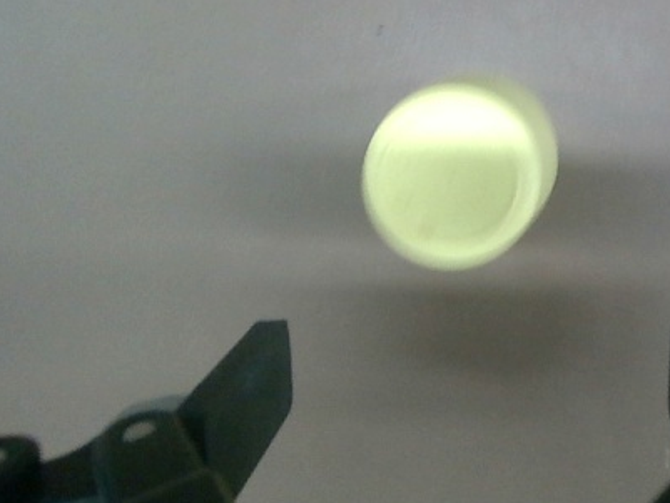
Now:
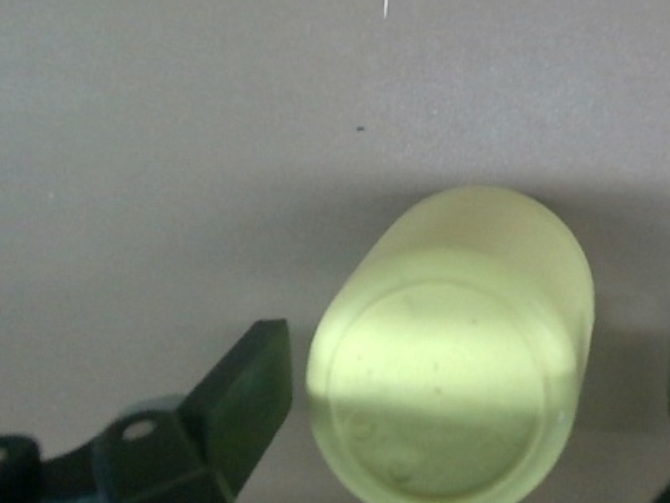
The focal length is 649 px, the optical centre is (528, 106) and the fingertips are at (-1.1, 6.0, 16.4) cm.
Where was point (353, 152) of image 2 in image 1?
[375, 50]
